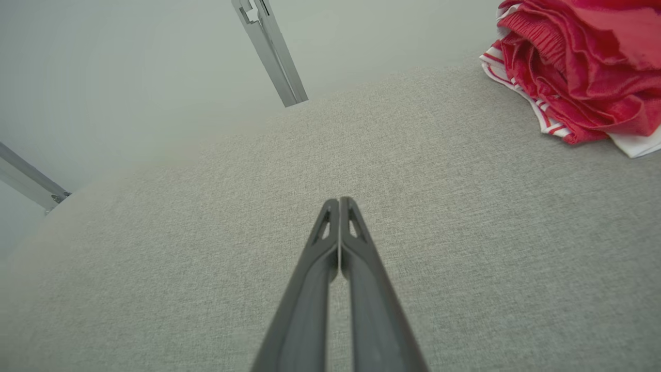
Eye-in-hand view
**Work out how far point [388, 180] is from the camera's viewpoint. Tell me briefly.**
The range from the camera to point [388, 180] is 232 millimetres.

**Point [437, 221] further away than point [420, 99]?**
Nope

**Where along the depth axis is point [92, 145], counting from the camera? Tell me briefly.**
The photo places point [92, 145] at a depth of 846 millimetres.

